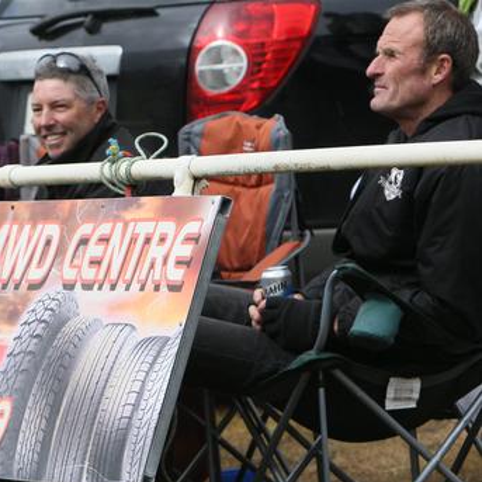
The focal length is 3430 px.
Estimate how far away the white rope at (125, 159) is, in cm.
1138.3
